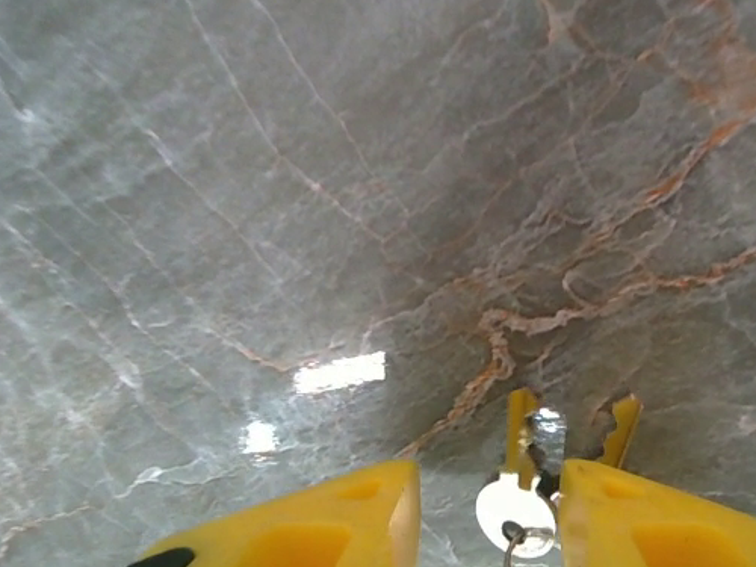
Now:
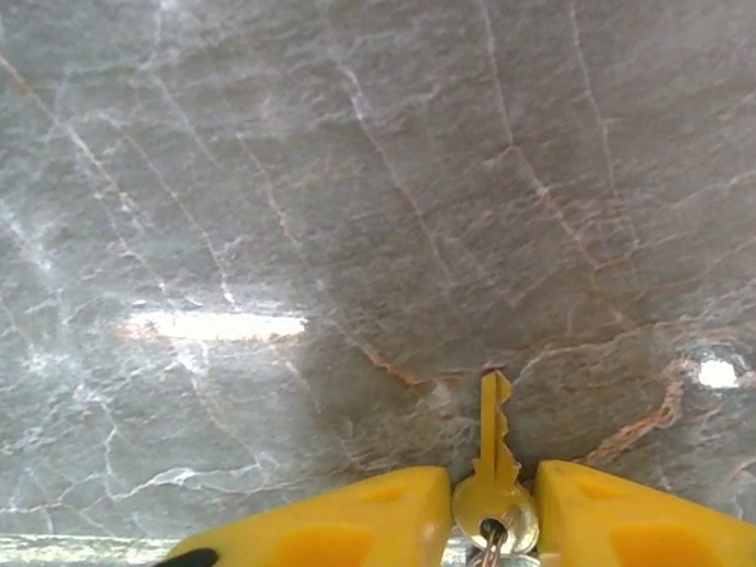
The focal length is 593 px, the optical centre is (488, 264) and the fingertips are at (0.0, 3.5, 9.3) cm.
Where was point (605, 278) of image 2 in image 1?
[394, 249]
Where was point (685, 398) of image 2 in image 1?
[511, 347]
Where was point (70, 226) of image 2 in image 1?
[26, 291]
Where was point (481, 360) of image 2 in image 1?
[325, 341]
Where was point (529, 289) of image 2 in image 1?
[338, 272]
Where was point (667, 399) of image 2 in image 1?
[495, 351]
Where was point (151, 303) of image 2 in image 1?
[90, 338]
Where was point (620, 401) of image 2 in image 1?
[453, 359]
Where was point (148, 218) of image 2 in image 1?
[69, 274]
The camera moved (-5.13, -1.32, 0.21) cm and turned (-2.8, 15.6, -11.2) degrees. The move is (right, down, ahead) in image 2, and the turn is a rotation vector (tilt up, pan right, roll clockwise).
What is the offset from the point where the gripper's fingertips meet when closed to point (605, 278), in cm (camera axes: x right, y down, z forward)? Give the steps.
Match in image 1: (394, 249)
Lens distortion: small
With the camera's turn undone = (394, 249) rotated by (2.8, -15.6, 11.2) degrees = (225, 181)
Shift in x = 225 - 605 = -380 px
Pixels from centre = 225 - 488 = -263 px
Depth = (focal length * move right - pixels from centre * move ahead) / shift = (593 * (-5.13) - (-263) * 0.21) / (-380) = (-3042.09 - (-55.23)) / (-380) = -2986.86 / (-380) = 7.9 cm
Right of the camera = (x - centre x) * depth / focal length = (605 - 488) * 7.9 / 593 = 1.6 cm
Down from the camera = (y - centre y) * depth / focal length = (278 - 264) * 7.9 / 593 = 0.2 cm
Offset = (right, down, depth) - fingertips = (1.6, 0.2, 7.9) - (0.0, 3.5, 9.3) = (1.6, -3.3, -1.4) cm
Would closing now pinch that exact spot? no
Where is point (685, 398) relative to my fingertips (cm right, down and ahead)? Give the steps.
Match in image 1: (511, 347)
Lens distortion: small
With the camera's turn undone = (511, 347) rotated by (2.8, -15.6, 11.2) degrees = (334, 307)
Shift in x = 334 - 685 = -351 px
Pixels from centre = 334 - 488 = -154 px
Depth = (focal length * move right - pixels from centre * move ahead) / shift = (593 * (-5.13) - (-154) * 0.21) / (-351) = (-3042.09 - (-32.34)) / (-351) = -3009.75 / (-351) = 8.6 cm
Right of the camera = (x - centre x) * depth / focal length = (685 - 488) * 8.6 / 593 = 2.9 cm
Down from the camera = (y - centre y) * depth / focal length = (398 - 264) * 8.6 / 593 = 1.9 cm
Offset = (right, down, depth) - fingertips = (2.9, 1.9, 8.6) - (0.0, 3.5, 9.3) = (2.9, -1.6, -0.7) cm
Would closing now pinch that exact spot? maybe
